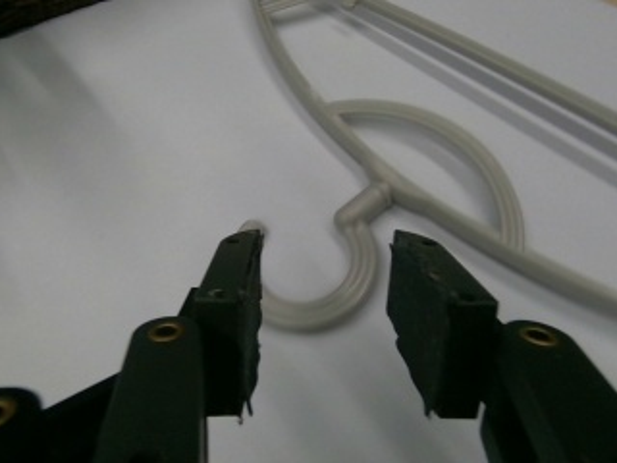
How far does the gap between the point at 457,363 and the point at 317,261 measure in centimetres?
11.8

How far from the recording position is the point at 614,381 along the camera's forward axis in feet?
0.542

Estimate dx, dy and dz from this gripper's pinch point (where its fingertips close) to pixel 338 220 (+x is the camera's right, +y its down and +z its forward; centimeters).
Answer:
(1.1, -1.1, 8.5)

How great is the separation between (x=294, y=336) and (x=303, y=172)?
0.087 metres

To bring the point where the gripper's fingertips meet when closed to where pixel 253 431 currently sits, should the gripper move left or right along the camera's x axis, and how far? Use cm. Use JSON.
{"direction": "left", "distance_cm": 2.3}

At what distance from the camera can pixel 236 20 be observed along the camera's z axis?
0.960 ft

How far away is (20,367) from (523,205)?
0.237 meters

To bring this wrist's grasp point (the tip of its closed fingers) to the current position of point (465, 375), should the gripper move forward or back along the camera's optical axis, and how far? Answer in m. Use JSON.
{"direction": "back", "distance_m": 0.036}

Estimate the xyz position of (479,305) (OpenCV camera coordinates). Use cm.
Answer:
(2.9, 1.3, 7.3)

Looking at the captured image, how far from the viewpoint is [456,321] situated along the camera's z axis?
0.074 m

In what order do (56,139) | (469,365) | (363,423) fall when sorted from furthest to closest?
(56,139), (363,423), (469,365)

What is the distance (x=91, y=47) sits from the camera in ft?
0.915

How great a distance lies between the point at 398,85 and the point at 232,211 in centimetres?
12.9

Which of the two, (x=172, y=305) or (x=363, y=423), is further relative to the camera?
(x=172, y=305)

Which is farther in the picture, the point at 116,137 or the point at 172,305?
the point at 116,137

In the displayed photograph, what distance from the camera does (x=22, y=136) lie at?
0.770ft

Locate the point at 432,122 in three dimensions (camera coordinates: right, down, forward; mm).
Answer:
(69, -60, 236)

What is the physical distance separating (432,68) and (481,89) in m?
0.032

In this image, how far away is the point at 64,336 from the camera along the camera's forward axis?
172mm

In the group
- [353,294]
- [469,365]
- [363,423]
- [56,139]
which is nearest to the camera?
[469,365]

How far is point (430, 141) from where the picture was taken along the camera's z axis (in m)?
0.229

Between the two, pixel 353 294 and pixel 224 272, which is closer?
pixel 224 272

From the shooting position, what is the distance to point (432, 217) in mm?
202

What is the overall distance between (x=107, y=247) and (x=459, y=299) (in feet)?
0.565

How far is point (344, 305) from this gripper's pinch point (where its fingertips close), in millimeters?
68

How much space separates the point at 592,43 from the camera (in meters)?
0.275

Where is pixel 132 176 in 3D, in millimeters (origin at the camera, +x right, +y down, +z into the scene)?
(-94, -29, 218)
